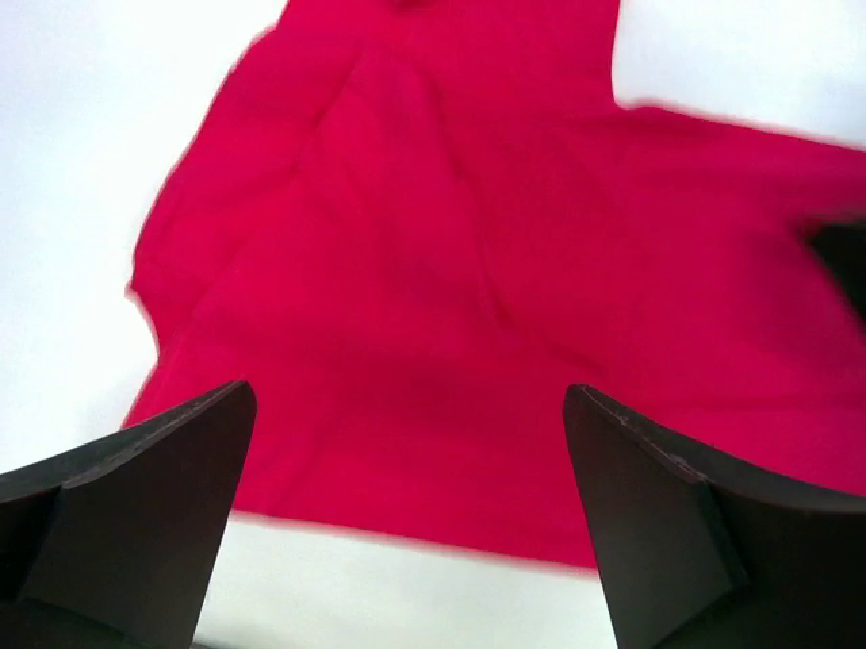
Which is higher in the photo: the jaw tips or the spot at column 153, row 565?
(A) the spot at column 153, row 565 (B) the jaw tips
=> (B) the jaw tips
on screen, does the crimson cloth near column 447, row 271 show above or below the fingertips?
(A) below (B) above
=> (B) above
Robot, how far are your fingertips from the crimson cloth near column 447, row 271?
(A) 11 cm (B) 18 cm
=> (B) 18 cm
